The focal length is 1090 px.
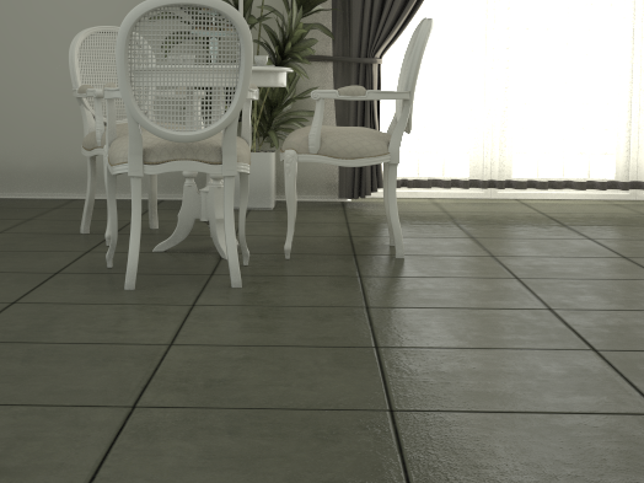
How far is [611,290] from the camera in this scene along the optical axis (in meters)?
4.05

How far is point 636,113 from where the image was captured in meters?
7.21

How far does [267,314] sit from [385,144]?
4.70 feet

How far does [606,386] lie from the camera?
107 inches

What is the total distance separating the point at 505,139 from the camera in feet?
23.5

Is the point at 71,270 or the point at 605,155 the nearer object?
the point at 71,270

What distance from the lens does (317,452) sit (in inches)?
86.4

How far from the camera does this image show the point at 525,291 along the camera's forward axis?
4006mm

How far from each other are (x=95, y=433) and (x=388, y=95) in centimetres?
267

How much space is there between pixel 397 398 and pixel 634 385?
62 cm

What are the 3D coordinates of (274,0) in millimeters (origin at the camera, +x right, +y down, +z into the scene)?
(-313, -1596, 7113)

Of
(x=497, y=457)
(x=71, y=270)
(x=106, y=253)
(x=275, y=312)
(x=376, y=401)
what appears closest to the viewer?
(x=497, y=457)

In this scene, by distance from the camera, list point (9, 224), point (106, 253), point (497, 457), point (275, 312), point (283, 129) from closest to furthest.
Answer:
point (497, 457)
point (275, 312)
point (106, 253)
point (9, 224)
point (283, 129)

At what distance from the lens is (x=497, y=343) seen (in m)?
3.17

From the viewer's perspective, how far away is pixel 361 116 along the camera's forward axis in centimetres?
695

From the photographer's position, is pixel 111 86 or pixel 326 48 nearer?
pixel 111 86

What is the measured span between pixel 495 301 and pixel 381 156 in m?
1.12

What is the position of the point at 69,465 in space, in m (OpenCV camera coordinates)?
(-0.49, 0.43, 2.10)

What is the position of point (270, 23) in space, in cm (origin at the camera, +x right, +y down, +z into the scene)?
(-34, -144, 714)

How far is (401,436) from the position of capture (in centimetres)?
230

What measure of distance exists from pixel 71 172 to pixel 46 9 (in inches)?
43.5

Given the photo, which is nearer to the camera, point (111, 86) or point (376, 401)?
point (376, 401)

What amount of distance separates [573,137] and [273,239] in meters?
2.75
